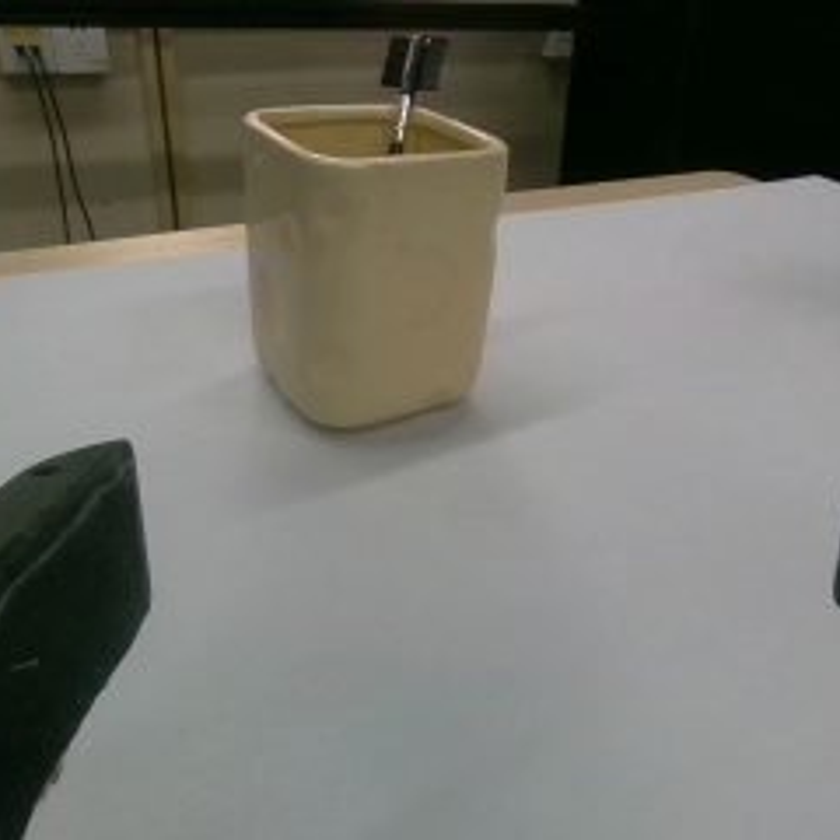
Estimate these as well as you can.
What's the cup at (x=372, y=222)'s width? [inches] About 3.7 inches, judging by the image.
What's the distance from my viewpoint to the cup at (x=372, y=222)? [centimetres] Depth: 25.4 centimetres.
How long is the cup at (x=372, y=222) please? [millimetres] I make the cup at (x=372, y=222) about 133 millimetres.
